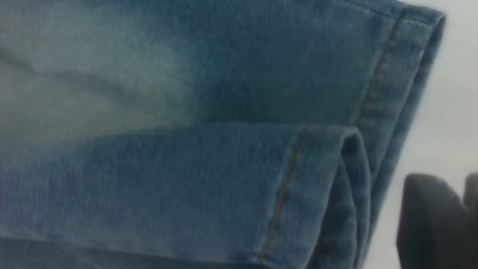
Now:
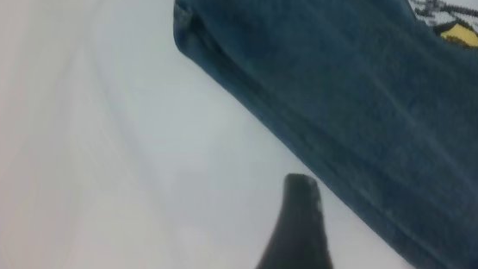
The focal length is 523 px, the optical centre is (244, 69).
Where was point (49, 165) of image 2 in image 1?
out of view
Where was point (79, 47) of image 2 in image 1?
out of view
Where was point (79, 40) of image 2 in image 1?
out of view
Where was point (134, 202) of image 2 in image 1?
out of view
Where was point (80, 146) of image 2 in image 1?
out of view
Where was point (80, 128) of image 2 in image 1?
out of view
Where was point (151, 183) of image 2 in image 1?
out of view
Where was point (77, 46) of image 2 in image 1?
out of view
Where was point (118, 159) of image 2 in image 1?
out of view
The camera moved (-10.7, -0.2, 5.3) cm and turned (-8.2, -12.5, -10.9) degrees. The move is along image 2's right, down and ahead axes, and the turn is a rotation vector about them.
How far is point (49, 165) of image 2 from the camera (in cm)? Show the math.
In image 1: out of view, so can't triangulate
Depth by eye ~ 32.6 cm
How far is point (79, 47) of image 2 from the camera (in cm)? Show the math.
In image 1: out of view, so can't triangulate
Depth by eye ~ 34.3 cm
